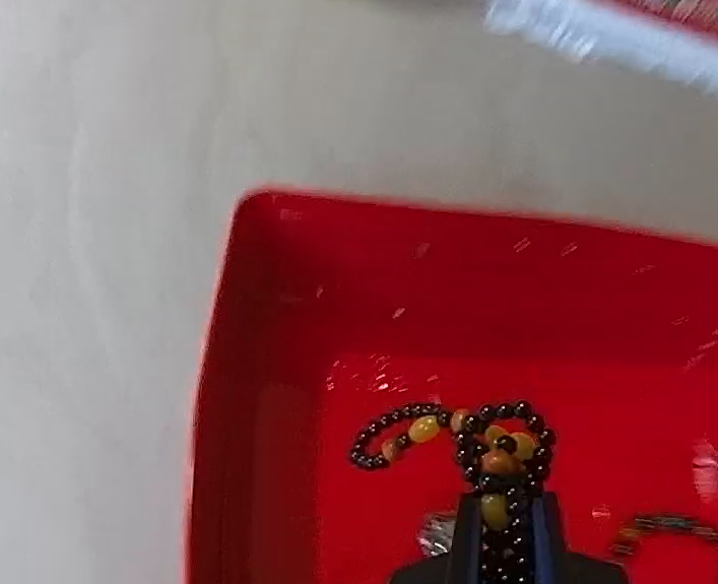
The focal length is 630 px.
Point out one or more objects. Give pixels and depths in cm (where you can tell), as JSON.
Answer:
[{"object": "red tray", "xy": [263, 309], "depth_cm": 25.4}, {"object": "black bead necklace", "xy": [495, 446]}]

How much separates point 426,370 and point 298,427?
0.202ft

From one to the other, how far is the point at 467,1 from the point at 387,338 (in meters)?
0.362

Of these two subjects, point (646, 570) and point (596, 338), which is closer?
point (646, 570)

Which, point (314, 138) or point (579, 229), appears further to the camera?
point (314, 138)

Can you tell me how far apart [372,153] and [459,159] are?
5.2cm

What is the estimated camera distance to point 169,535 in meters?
0.209

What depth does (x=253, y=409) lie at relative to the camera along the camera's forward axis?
0.238 meters

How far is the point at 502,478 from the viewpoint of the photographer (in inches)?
4.56

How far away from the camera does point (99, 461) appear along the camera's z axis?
0.223 meters

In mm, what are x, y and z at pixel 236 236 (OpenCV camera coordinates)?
(-43, -20, 215)

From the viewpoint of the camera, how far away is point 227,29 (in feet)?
1.366

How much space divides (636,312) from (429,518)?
5.54 inches

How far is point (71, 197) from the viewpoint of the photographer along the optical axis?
303 mm

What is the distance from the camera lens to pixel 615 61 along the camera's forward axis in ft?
1.566

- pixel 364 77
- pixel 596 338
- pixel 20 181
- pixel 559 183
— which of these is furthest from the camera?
pixel 364 77

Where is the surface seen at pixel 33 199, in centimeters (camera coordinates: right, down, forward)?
(-17.7, -5.1, 30.0)

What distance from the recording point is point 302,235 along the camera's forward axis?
241 mm
